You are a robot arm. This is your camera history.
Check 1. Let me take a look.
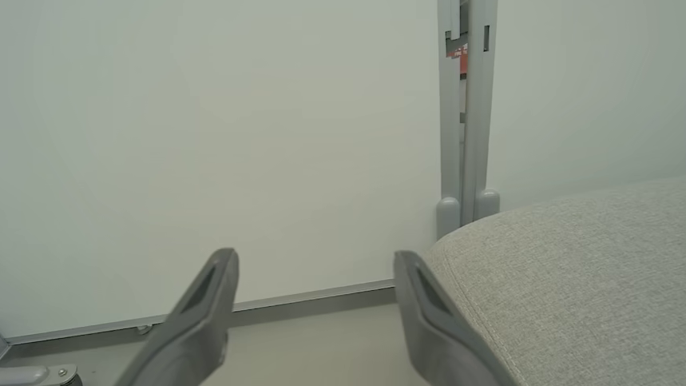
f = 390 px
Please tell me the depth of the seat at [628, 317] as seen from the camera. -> 27.4 cm
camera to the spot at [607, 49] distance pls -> 59.2 cm
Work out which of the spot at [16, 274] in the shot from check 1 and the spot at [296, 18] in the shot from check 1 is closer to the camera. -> the spot at [296, 18] in the shot from check 1
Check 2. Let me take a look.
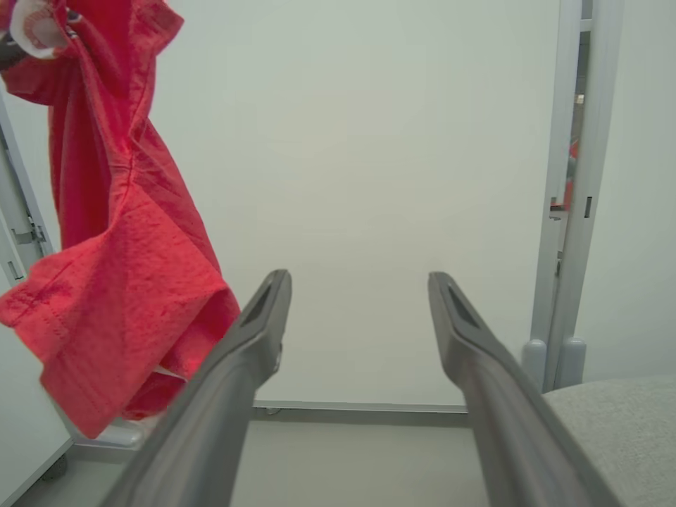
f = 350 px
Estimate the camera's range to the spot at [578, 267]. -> 52.2 cm
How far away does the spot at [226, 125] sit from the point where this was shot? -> 55.1 cm
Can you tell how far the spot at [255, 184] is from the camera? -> 57.7 cm
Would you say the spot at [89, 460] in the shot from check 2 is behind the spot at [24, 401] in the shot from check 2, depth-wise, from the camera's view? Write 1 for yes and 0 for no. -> 1
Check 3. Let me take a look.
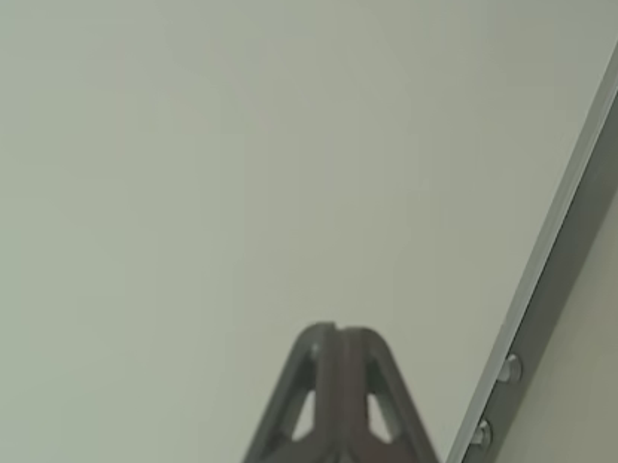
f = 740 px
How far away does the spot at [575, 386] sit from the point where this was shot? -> 74.5 cm
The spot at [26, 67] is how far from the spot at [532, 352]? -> 58.1 cm
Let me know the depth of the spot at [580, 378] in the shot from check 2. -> 56.1 cm
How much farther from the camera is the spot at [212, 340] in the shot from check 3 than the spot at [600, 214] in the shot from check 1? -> 30.7 cm
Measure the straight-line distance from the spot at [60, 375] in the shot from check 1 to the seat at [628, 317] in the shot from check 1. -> 82.2 cm
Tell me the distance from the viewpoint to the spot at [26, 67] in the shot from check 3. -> 56.8 cm
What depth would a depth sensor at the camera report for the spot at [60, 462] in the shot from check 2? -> 68.8 cm
